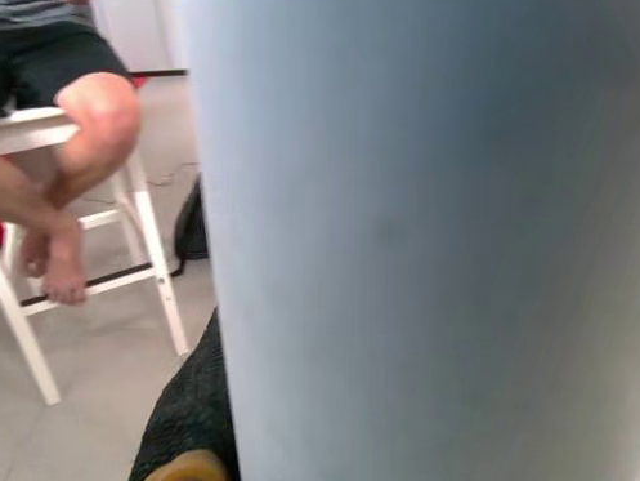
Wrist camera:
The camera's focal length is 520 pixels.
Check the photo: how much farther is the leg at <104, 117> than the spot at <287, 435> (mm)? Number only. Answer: 860
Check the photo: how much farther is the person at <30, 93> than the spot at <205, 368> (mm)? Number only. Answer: 891
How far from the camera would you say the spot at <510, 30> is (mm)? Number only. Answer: 40
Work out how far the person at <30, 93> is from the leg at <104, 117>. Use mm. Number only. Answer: 171
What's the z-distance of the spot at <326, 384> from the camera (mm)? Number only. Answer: 55
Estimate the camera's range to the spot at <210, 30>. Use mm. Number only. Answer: 51
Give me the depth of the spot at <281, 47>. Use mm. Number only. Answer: 46
